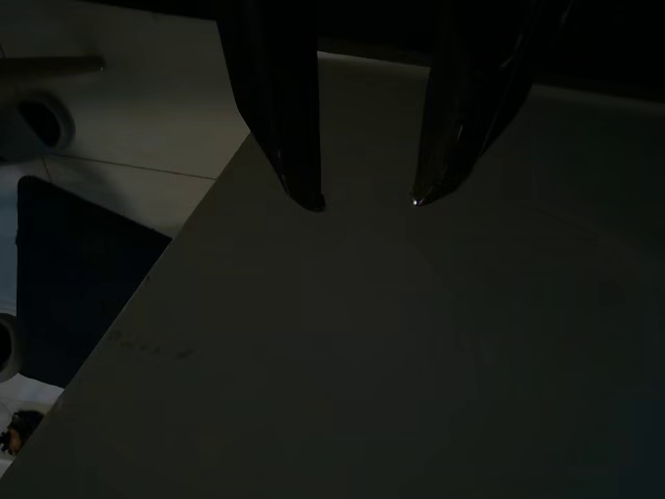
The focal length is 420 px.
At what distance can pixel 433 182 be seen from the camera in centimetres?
9.6

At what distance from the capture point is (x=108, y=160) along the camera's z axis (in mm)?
876

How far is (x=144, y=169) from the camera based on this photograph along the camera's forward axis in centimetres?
87.4

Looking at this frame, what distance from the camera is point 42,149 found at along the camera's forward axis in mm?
872

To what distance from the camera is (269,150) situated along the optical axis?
0.278 ft

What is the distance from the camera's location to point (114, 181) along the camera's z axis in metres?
0.893

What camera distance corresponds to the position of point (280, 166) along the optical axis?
9.0 cm
